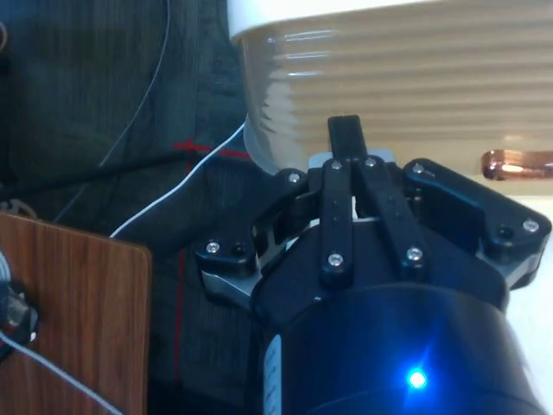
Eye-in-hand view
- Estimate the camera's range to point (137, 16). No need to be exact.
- 142 centimeters
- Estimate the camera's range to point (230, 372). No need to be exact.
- 159 centimeters
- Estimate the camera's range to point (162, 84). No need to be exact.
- 144 centimeters
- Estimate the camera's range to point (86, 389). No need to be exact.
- 73 centimeters
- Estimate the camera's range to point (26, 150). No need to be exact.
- 168 centimeters
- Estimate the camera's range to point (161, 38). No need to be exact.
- 141 centimeters
